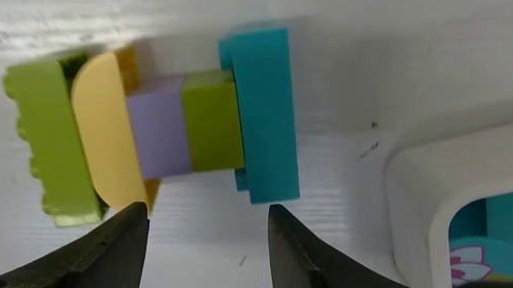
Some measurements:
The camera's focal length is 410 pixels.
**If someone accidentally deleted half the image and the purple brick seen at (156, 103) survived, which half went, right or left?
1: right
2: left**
1

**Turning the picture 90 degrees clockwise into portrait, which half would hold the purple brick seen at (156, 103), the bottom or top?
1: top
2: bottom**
1

